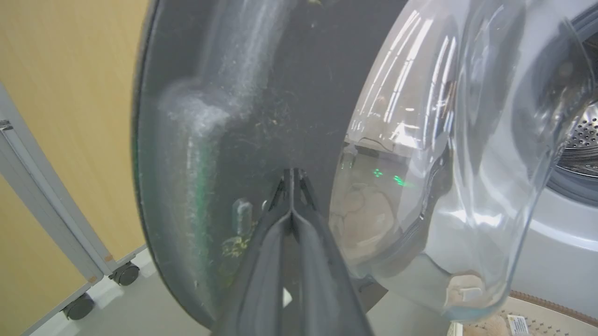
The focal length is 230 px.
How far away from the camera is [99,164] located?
547mm

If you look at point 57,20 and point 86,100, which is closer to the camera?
point 57,20

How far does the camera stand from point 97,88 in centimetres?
50.1

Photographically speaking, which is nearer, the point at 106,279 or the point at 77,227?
the point at 77,227

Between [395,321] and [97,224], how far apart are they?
30.68 inches

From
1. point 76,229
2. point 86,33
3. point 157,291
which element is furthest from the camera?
point 157,291

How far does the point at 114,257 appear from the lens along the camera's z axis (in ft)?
2.109

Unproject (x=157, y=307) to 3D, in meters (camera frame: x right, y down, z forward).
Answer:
(-0.370, 0.393, 0.598)

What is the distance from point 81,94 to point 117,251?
0.446 metres

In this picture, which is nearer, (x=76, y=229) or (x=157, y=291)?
(x=76, y=229)

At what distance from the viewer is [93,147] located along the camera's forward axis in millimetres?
527

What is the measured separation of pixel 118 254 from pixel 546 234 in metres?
1.028

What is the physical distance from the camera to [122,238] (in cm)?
64.8

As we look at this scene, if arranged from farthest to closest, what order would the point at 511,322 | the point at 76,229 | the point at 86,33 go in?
the point at 76,229
the point at 86,33
the point at 511,322

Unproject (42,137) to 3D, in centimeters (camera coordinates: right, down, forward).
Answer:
(-52.1, -5.0, 44.6)

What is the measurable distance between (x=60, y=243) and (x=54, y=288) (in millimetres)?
127

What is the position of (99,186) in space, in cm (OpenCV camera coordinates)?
(-49.3, 6.3, 56.1)

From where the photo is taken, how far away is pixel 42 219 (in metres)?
0.480

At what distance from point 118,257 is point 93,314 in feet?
0.521

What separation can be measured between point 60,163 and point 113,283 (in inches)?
16.16

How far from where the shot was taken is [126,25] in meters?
0.506

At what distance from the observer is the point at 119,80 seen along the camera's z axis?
0.530 m

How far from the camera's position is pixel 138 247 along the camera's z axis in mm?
697
